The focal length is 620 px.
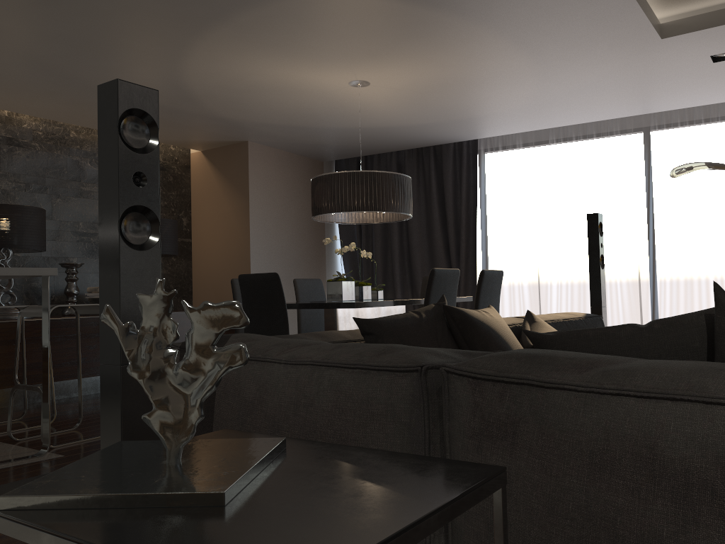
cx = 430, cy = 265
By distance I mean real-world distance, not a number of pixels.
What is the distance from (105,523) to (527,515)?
601 mm

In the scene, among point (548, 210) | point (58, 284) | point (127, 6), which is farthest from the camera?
point (548, 210)

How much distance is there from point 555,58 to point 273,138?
335cm

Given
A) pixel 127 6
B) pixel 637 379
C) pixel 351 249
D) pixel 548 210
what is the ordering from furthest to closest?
pixel 548 210 > pixel 351 249 > pixel 127 6 > pixel 637 379

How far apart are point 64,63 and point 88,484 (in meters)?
4.52

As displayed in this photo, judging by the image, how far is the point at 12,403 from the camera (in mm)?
3657

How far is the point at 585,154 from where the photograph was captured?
6925 millimetres

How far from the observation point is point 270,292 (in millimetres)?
3975

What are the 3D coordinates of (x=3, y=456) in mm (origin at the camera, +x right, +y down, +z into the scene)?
(-2287, 1018, 3327)

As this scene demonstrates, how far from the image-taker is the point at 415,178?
299 inches

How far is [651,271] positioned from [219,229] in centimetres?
472

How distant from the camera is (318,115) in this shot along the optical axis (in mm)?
5880

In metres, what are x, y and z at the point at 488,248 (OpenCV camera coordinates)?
(0.68, -0.20, 7.38)

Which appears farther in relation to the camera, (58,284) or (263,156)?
(263,156)

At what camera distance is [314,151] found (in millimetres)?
7333

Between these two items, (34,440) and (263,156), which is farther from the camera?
(263,156)

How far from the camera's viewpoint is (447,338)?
7.34ft

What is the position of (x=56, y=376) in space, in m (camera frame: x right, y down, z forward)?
(-3.13, 0.92, 5.20)

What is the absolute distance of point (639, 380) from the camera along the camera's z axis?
3.12 ft

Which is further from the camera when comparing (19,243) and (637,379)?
(19,243)

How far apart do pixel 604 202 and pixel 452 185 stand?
1.75 metres

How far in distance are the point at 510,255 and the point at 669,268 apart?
175 centimetres

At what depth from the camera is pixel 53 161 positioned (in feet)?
19.5
